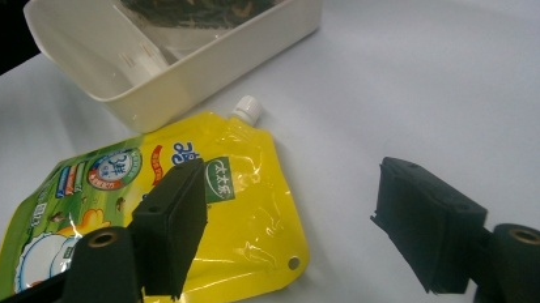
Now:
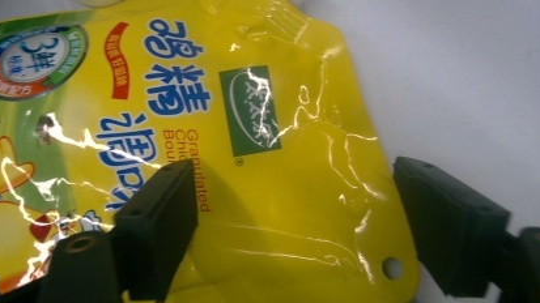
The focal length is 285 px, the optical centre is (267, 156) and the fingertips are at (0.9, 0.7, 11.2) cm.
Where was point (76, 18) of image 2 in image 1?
[135, 143]
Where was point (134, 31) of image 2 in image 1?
[165, 152]
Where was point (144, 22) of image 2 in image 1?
[170, 145]
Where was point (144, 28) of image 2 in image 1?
[171, 149]
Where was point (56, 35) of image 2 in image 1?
[125, 154]
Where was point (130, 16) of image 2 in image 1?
[162, 140]
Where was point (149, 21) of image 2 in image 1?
[173, 144]
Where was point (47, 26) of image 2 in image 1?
[121, 149]
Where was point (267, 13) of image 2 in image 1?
[232, 127]
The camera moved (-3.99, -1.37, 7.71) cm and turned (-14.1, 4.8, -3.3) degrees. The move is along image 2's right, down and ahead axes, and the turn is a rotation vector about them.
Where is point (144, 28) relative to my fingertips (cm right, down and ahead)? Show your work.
In image 1: (171, 149)
Lens distortion: too large to triangulate
Depth by eye ≈ 11.9 cm
Right of the camera = (x - centre x) × depth / focal length = (144 - 267) × 11.9 / 285 = -5.1 cm
Down from the camera = (y - centre y) × depth / focal length = (28 - 156) × 11.9 / 285 = -5.3 cm
From the fingertips = (right, down, depth) - fingertips = (-5.1, -5.3, 11.9) - (0.9, 0.7, 11.2) = (-6.0, -6.0, 0.7) cm
Between the fingers? no
